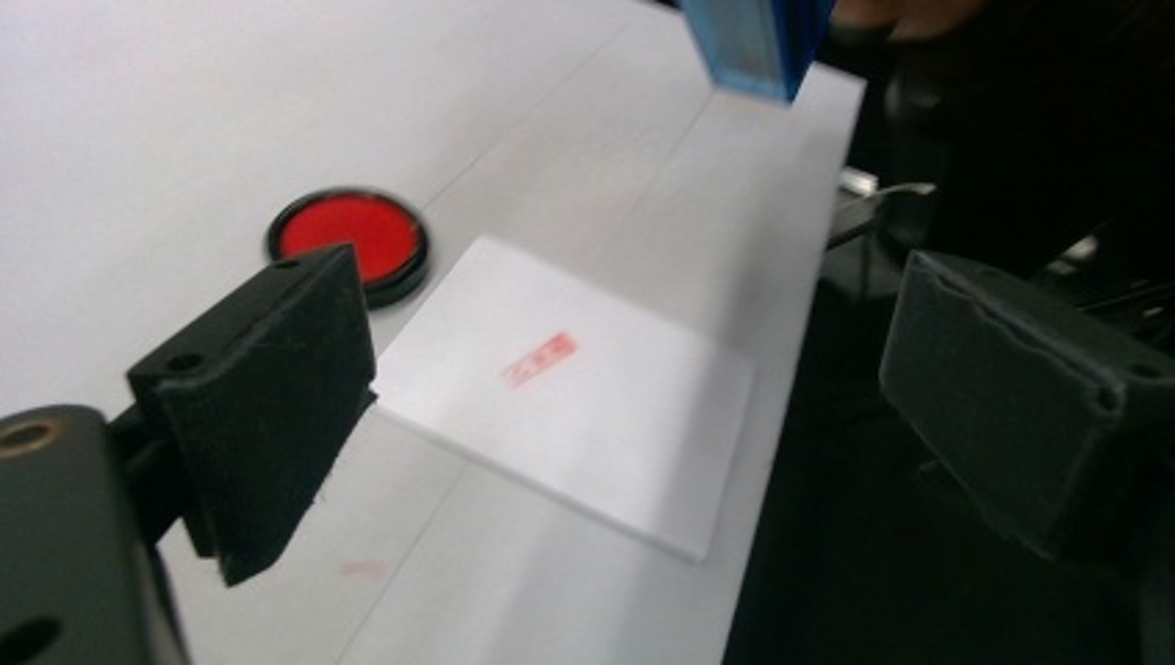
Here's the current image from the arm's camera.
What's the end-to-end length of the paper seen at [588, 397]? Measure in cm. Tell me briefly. It's 14.6 centimetres long.
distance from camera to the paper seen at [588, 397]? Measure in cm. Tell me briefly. I'd estimate 25.2 centimetres.
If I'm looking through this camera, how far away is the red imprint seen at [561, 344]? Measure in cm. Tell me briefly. 26.6 centimetres.
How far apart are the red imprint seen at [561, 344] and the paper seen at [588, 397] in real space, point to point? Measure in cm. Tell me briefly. roughly 2.9 centimetres
